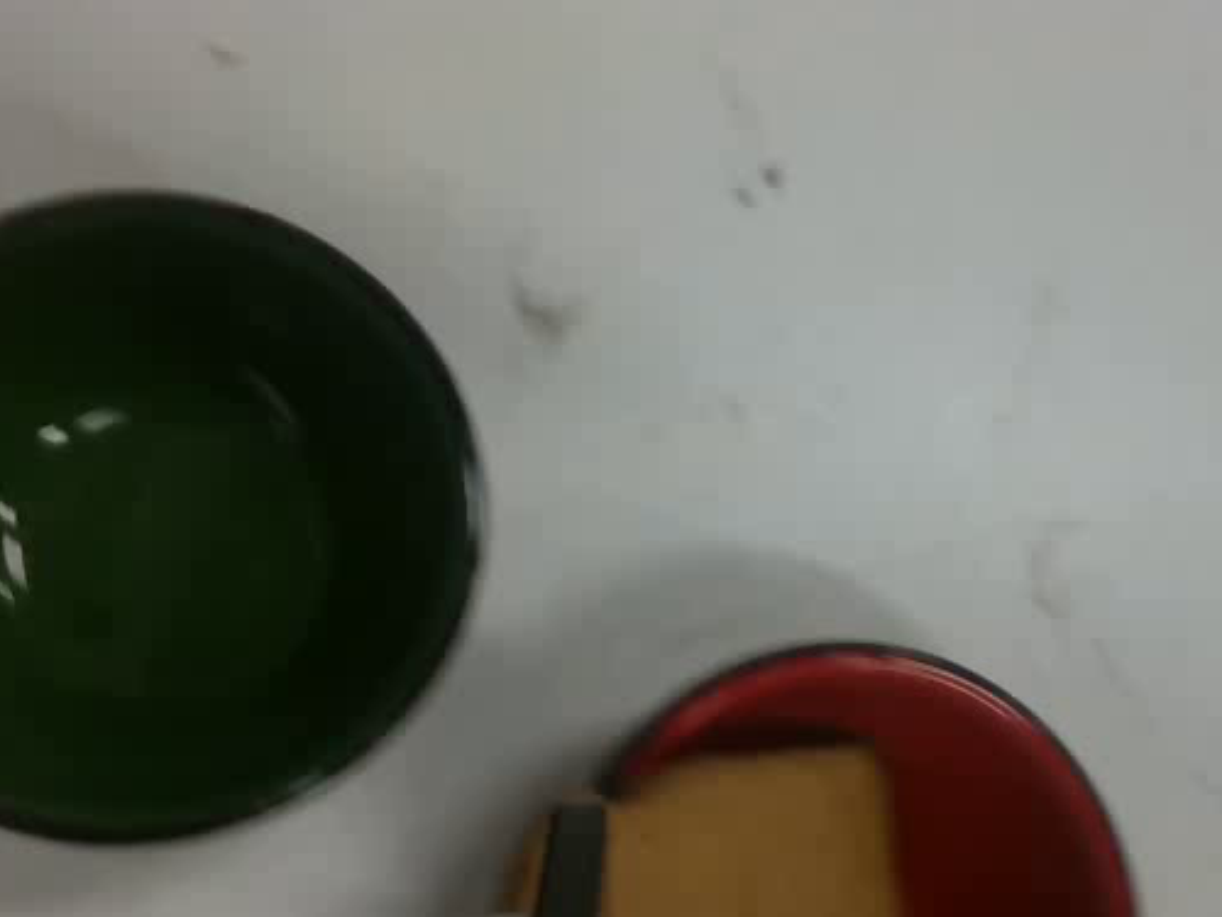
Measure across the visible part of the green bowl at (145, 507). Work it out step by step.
Actual size ≈ 14.4 cm
Opposite edges: (191, 196), (191, 837)
Size in the image = 837 − 196 = 641 px
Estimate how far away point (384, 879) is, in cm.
38.3
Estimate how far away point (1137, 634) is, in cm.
43.9
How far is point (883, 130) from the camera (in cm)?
44.0
